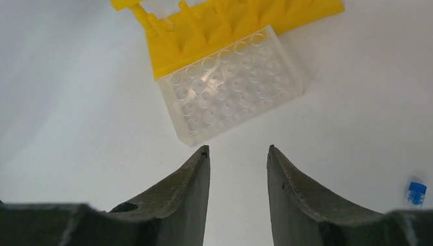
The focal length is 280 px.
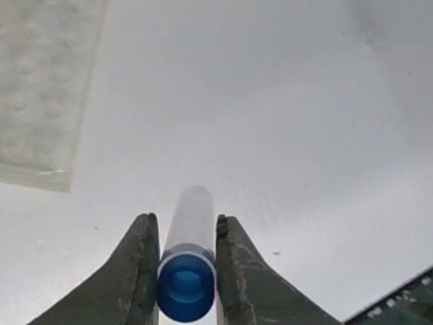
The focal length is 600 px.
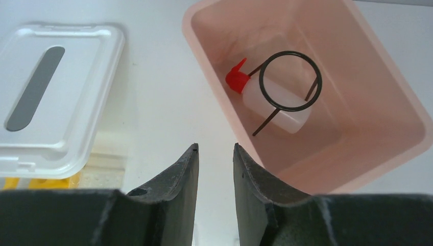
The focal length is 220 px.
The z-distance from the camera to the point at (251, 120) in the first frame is 12 inches.
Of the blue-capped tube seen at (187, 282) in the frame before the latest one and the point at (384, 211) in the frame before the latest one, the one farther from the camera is the point at (384, 211) in the frame before the latest one.
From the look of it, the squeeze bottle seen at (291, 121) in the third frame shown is 14 inches from the camera.
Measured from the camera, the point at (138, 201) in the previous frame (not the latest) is 13 inches away.
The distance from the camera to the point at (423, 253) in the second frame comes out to 17 inches.
